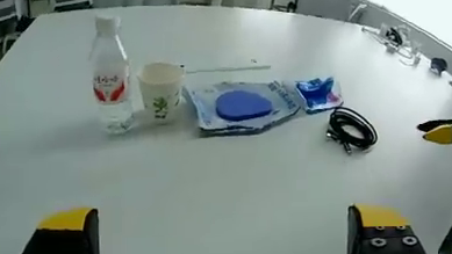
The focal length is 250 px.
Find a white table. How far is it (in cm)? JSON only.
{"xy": [192, 210], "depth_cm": 27.3}
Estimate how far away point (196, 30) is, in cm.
77.3
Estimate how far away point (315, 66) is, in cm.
68.8
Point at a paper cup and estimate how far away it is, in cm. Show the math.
Location: (159, 91)
Edge pixels: (139, 89), (181, 93)
Apparent span = sqrt((181 - 139)^2 + (93 - 89)^2) = 42 px
True span: about 6.3 cm
Depth = focal length * true span / apparent span = 250 * 6.3 / 42 = 37.5 cm
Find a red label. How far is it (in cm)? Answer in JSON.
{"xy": [110, 80], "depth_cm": 29.7}
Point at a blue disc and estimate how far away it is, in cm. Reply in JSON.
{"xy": [244, 106], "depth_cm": 44.4}
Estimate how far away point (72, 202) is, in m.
0.243
